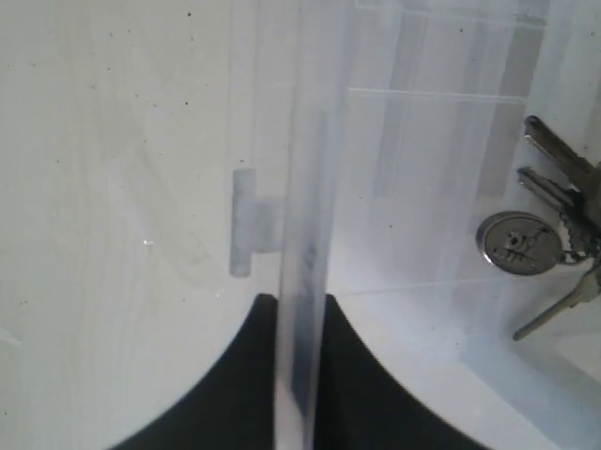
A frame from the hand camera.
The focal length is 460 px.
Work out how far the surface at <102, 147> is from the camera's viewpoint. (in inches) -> 10.3 in
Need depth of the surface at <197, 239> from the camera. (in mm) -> 299 mm
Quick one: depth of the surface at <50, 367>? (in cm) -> 28.8 cm
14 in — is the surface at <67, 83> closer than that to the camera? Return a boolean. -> True
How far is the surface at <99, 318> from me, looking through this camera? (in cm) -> 29.1 cm
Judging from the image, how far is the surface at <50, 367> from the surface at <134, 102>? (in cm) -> 17.1 cm
